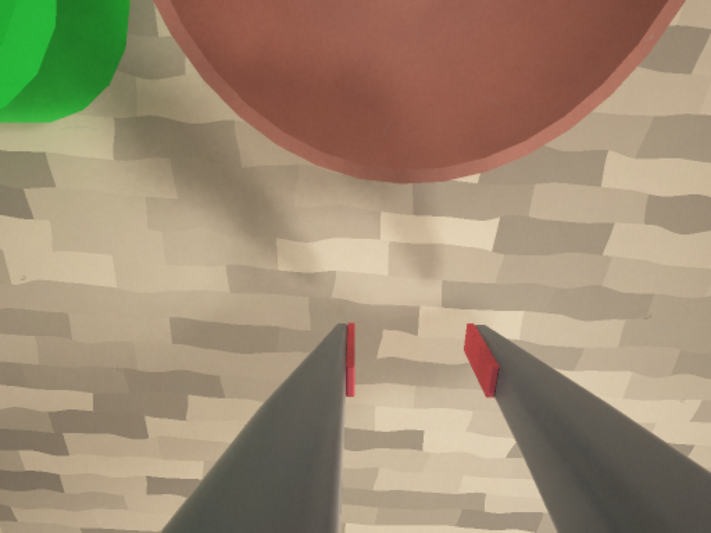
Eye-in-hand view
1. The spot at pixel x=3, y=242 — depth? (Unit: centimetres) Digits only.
12.1
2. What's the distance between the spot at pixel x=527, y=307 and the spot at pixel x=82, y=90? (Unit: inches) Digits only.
5.8
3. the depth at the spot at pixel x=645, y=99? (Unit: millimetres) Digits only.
106
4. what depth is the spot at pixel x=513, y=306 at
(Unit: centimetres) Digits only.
12.9
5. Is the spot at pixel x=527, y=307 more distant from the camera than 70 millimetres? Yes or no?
Yes.
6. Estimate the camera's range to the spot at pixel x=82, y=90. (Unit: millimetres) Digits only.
98
